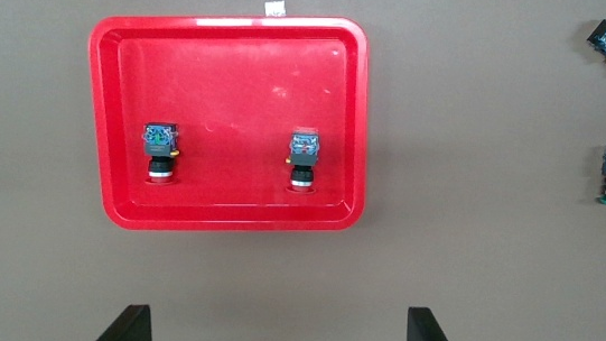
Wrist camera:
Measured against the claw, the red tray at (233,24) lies left.
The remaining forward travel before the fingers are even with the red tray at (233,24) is 36.1 cm.
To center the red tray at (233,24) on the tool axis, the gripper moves 7.8 cm left and 18.1 cm up.
